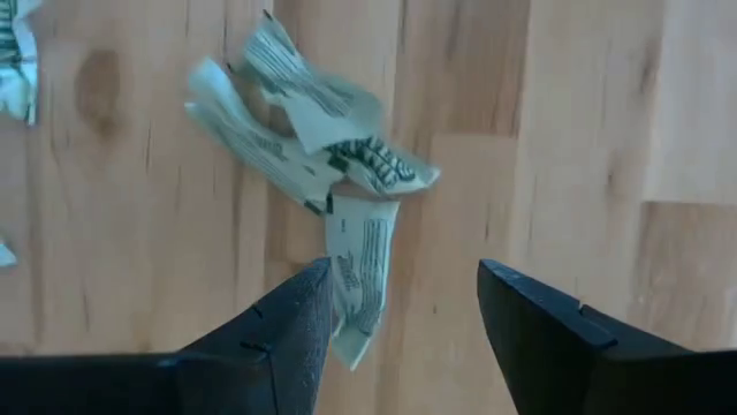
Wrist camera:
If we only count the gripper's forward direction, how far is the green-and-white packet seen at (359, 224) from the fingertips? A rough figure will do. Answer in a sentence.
The fingertips would draw level with the green-and-white packet seen at (359, 224) after a forward move of 24 mm.

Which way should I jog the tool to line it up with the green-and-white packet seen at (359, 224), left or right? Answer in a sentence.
To bring the tool in line with the green-and-white packet seen at (359, 224), nudge it left.

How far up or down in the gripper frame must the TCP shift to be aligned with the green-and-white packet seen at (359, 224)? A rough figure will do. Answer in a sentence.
To bring the jaws onto the green-and-white packet seen at (359, 224) vertically in the wrist view, the gripper should travel 5 mm up.

